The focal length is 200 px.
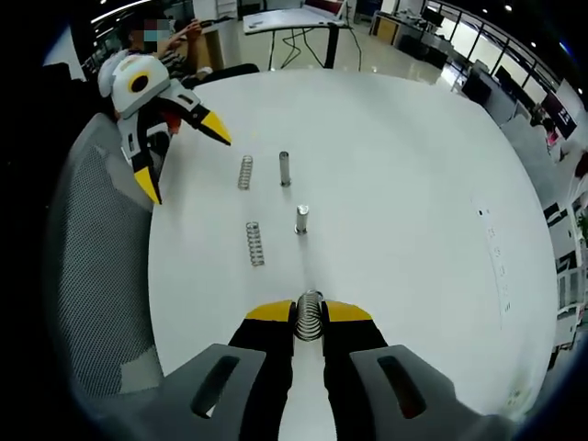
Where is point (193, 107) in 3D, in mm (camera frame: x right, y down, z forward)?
(-131, -135, 183)

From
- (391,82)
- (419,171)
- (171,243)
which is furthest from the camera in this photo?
(391,82)

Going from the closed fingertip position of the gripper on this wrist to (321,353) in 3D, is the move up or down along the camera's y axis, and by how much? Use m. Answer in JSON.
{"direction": "down", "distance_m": 0.090}

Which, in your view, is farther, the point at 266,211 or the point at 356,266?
the point at 266,211

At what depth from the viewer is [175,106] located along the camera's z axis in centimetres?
17.6

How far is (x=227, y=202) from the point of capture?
25.5 centimetres

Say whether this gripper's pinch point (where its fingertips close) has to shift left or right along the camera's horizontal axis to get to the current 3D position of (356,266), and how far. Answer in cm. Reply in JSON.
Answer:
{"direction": "right", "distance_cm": 6.3}

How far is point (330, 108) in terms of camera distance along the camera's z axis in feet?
1.139

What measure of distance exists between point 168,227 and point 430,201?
0.408m

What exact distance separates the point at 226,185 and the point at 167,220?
10.6cm

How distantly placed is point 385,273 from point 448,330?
147 millimetres

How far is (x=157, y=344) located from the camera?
0.551ft

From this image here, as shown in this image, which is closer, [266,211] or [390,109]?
[266,211]

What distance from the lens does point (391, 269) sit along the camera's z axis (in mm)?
224

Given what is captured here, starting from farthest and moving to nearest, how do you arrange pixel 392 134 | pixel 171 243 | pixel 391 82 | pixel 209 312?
pixel 391 82, pixel 392 134, pixel 171 243, pixel 209 312

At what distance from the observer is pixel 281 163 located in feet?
0.724

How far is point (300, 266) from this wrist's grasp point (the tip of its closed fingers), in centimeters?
9.8

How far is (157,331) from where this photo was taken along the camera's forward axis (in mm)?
176

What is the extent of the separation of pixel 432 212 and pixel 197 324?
36.9 cm

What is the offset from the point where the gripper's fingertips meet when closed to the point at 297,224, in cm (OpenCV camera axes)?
(-0.9, -5.5, 9.2)

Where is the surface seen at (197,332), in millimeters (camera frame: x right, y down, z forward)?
(-126, 138, 184)

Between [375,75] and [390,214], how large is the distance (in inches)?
18.10

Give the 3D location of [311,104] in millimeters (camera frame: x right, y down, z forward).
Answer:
(22, -235, 351)

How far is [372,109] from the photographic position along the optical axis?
0.357 metres

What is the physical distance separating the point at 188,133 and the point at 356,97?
1.210 ft

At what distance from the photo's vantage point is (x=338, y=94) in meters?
0.374

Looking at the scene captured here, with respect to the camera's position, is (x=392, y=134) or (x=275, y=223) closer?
(x=275, y=223)
